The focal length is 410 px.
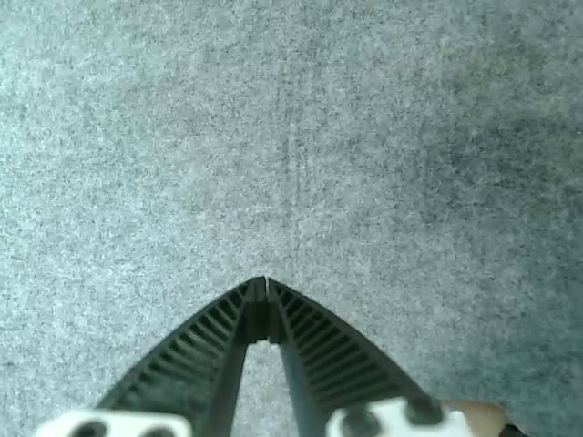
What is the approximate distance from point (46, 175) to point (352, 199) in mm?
228

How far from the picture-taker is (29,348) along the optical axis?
0.31 m

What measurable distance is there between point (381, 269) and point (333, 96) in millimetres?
110

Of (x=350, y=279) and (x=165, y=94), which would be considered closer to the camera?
(x=350, y=279)

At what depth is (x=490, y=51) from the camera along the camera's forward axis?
0.763ft

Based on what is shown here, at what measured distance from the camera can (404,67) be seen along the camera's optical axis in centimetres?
24.4

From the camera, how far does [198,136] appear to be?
27.8cm

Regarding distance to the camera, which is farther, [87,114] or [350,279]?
[87,114]

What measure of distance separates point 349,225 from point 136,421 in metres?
0.19

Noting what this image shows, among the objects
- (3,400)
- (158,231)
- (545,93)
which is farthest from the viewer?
(3,400)

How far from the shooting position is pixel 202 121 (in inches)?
10.89

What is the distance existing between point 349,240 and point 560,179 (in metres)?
0.12

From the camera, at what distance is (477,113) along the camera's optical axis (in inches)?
9.22

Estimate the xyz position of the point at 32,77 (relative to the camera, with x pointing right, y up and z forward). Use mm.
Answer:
(-196, 108, 313)

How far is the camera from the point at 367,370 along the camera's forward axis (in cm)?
8.5

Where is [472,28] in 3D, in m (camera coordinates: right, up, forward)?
(0.104, 0.109, 0.235)

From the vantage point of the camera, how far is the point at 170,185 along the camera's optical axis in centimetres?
28.2

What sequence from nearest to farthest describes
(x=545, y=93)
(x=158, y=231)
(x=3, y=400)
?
(x=545, y=93) → (x=158, y=231) → (x=3, y=400)

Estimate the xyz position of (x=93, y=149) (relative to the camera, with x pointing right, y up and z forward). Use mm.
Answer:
(-142, 50, 299)

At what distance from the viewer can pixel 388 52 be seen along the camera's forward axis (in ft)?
0.81

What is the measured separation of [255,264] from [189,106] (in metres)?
0.12

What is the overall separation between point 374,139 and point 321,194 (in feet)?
0.15

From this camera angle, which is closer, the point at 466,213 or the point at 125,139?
the point at 466,213
